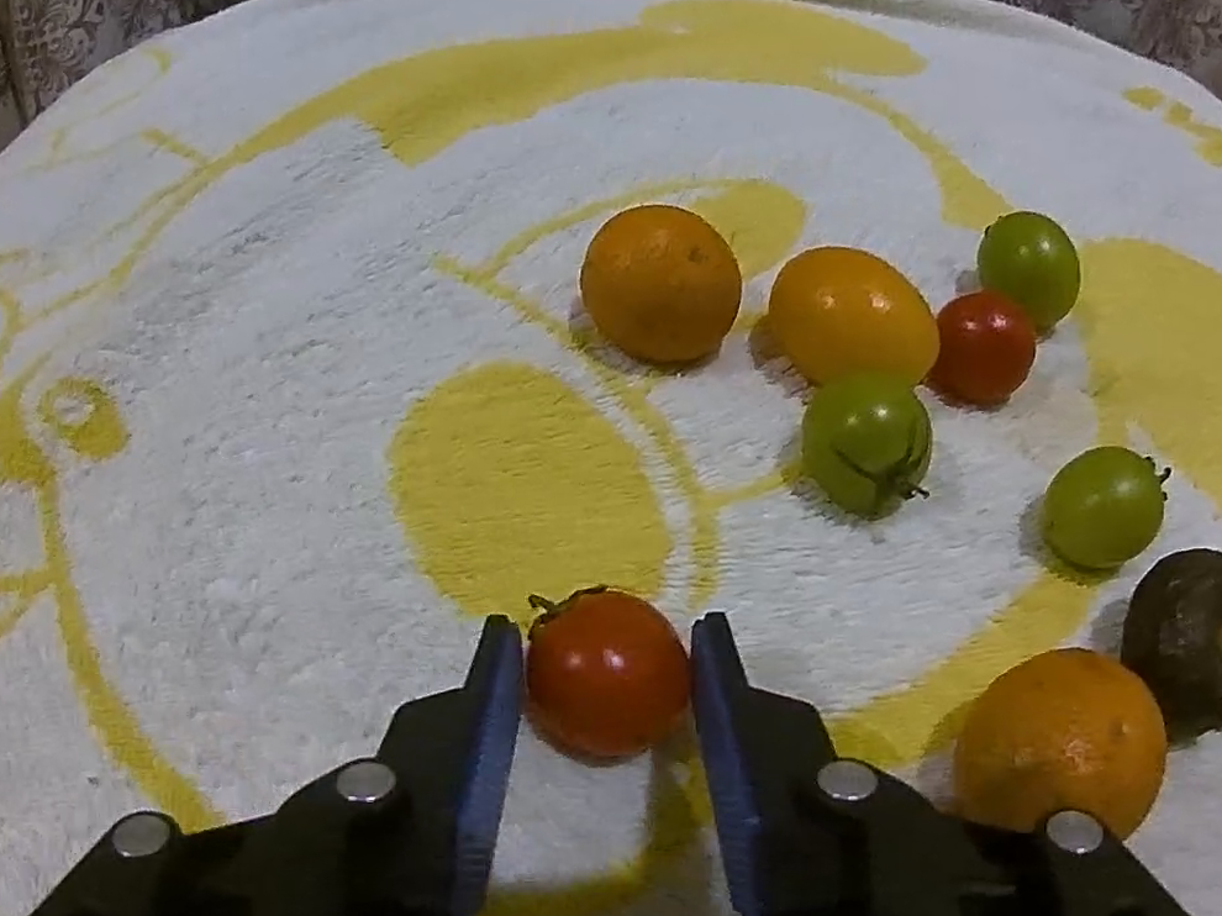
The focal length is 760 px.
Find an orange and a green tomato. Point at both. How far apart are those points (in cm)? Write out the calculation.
Orange: pixel (660, 284), depth: about 17.0 cm
Green tomato: pixel (864, 442), depth: about 14.5 cm
Difference in the image plane: about 5.3 cm
Depth difference = 17.0 - 14.5 = 2.5 cm
Straight-line distance = sqrt(difference in the image plane^2 + depth difference^2) = sqrt(5.3^2 + 2.5^2) = 5.9 cm
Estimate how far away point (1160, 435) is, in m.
0.177
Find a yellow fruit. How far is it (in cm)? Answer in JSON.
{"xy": [852, 315], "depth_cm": 16.5}
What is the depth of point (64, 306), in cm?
19.2
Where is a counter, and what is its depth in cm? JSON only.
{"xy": [220, 321], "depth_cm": 18.7}
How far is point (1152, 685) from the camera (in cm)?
11.3
